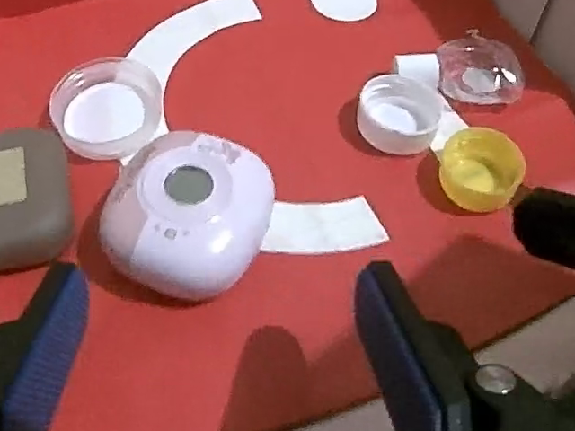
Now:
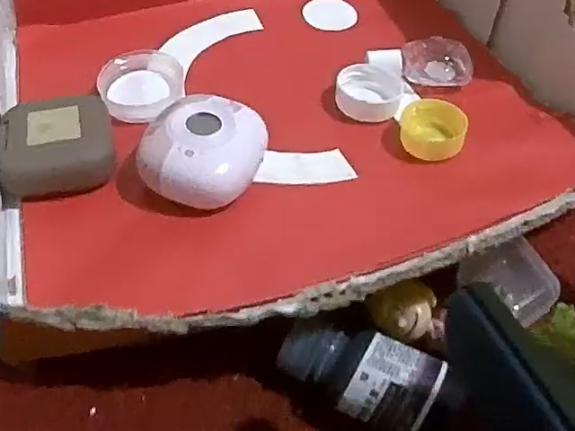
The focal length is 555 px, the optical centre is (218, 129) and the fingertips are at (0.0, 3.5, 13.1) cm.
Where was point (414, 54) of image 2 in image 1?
[452, 59]
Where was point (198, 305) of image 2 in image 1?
out of view
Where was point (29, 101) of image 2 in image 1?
out of view
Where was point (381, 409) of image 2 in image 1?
out of view
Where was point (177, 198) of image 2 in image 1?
[157, 287]
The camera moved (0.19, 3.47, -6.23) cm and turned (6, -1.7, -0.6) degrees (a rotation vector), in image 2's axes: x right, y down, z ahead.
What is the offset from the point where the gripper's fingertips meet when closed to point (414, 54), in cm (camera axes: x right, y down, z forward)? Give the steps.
Same point in image 1: (452, 59)
Lens distortion: large, but it has little effect on this depth
Corrected for the turn = (452, 59) rotated by (-6, 1.7, 0.6) degrees = (470, 120)
Disparity in y = 120 − 54 = 66 px
Pixels from centre = 120 − 129 = -9 px
Depth = (focal length × move down − pixels from centre × move ahead) ÷ disparity = (555 × 3.47 − (-9) × (-6.23)) ÷ 66 = (1925.85 − 56.07) ÷ 66 = 1869.78 ÷ 66 = 28.3 cm
Right of the camera ≈ 10.6 cm
Down from the camera ≈ -4.1 cm
Offset = (right, down, depth) − fingertips = (10.6, -4.1, 28.3) − (0.0, 3.5, 13.1) = (10.6, -7.6, 15.2) cm
If I closed now, would that point be between the fingertips? no
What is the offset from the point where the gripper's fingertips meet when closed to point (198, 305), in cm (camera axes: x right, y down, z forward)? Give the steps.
Same point in image 1: out of view, so can't triangulate
Estimated depth ≈ 18.9 cm
Right of the camera ≈ -0.7 cm
Down from the camera ≈ 6.2 cm
Offset = (right, down, depth) − fingertips = (-0.7, 6.2, 18.9) − (0.0, 3.5, 13.1) = (-0.7, 2.7, 5.8) cm
If I closed now, would that point be between the fingertips? no
